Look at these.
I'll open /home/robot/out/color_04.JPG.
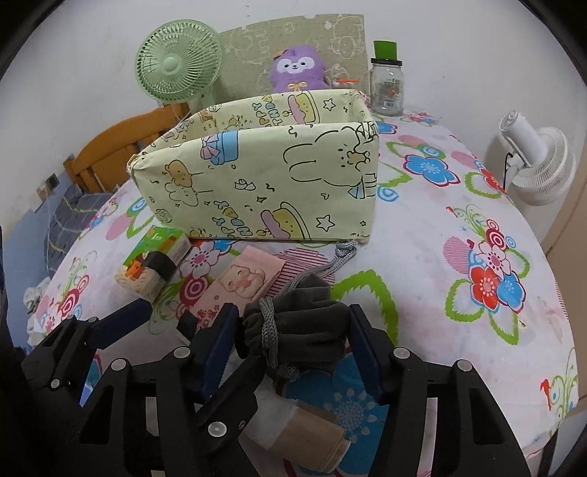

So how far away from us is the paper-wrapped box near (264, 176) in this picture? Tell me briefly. It's roughly 14.0 cm from the lens.
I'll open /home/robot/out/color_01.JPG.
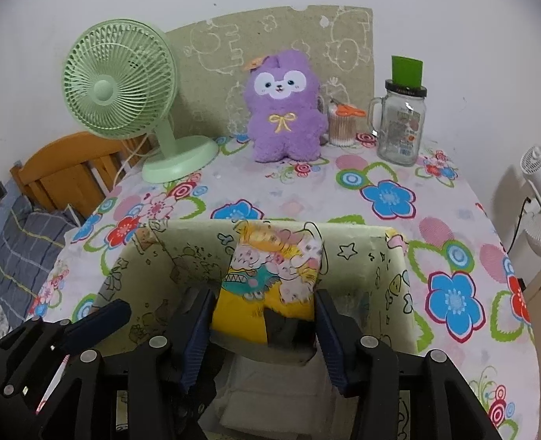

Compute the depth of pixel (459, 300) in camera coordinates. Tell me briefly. Roughly 18.7 cm from the viewpoint.
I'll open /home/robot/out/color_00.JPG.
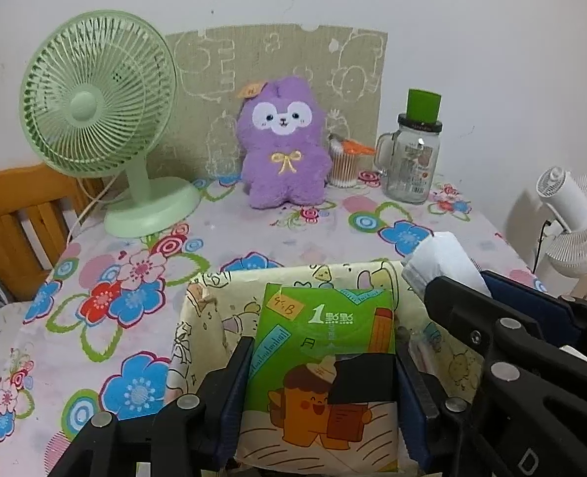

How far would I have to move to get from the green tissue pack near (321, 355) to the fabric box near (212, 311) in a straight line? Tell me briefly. Around 12.4 cm, point to point.
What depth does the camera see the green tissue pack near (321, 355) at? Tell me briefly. 9.7 cm, roughly.
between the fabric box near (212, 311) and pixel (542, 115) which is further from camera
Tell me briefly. I think pixel (542, 115).
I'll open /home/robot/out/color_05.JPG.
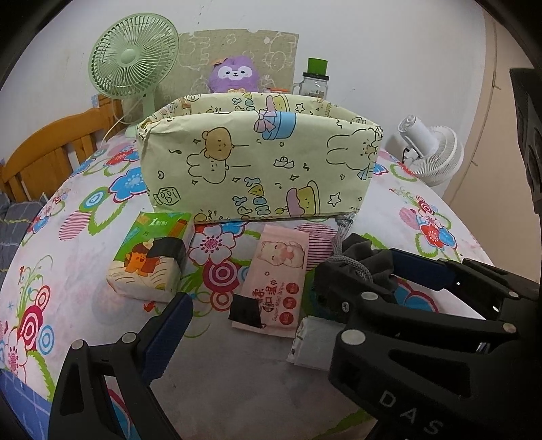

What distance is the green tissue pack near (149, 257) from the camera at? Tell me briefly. Close to 12.6 cm.
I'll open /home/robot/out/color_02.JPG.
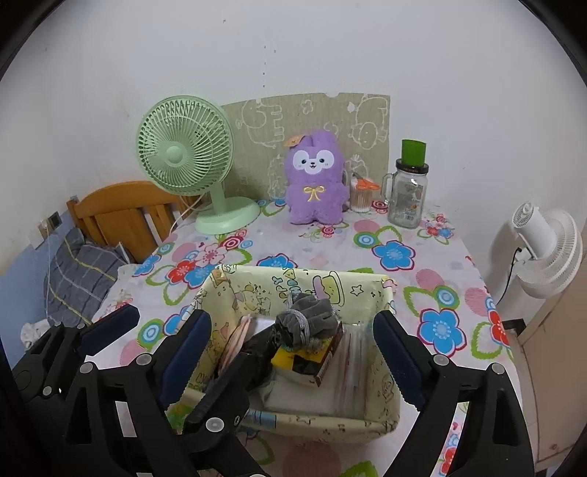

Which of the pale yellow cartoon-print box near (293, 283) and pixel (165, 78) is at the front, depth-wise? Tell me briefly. The pale yellow cartoon-print box near (293, 283) is closest.
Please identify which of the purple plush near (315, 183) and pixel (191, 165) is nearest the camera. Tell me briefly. Pixel (191, 165).
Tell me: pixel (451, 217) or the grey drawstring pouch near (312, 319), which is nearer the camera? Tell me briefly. The grey drawstring pouch near (312, 319), by the look of it.
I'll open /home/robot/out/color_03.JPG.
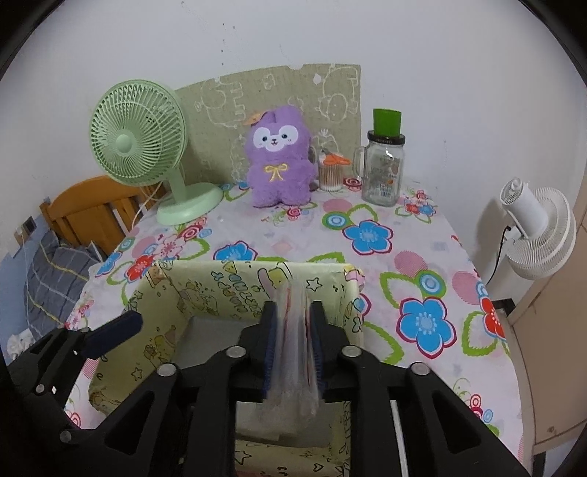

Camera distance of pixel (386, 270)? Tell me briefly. Estimated at 29.5 cm.
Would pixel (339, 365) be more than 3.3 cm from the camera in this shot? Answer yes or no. Yes
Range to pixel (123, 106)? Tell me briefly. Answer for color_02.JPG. The camera is 48.9 cm from pixel (123, 106).
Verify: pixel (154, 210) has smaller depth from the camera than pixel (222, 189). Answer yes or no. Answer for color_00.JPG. Yes
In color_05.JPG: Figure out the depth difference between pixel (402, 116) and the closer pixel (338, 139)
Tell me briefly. That's about 50.7 cm.
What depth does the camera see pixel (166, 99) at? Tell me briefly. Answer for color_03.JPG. 26.2 cm, roughly.
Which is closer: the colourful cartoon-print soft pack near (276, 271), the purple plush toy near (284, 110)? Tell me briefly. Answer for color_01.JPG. The colourful cartoon-print soft pack.
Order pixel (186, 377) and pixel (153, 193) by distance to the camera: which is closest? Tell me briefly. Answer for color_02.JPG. Pixel (186, 377) is closer to the camera.
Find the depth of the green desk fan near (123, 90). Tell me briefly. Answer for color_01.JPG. Somewhere near 26.8 cm.
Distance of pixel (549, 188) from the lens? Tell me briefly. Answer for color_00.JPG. Roughly 49.9 cm.
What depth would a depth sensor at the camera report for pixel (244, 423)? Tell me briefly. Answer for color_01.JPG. About 11.9 cm from the camera.
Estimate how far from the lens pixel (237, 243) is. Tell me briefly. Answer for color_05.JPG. Depth: 17.3 cm.
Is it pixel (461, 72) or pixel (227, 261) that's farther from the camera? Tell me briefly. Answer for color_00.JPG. My answer is pixel (461, 72).
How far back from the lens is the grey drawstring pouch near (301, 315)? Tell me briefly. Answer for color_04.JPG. The grey drawstring pouch near (301, 315) sits about 10.9 cm away.
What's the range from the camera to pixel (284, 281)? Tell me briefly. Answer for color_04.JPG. About 16.7 cm.
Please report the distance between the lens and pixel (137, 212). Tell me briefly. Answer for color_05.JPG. I'd estimate 19.3 cm.
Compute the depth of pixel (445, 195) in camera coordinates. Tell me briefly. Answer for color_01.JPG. 30.8 cm from the camera.
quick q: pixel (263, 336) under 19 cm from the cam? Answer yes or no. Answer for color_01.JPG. Yes
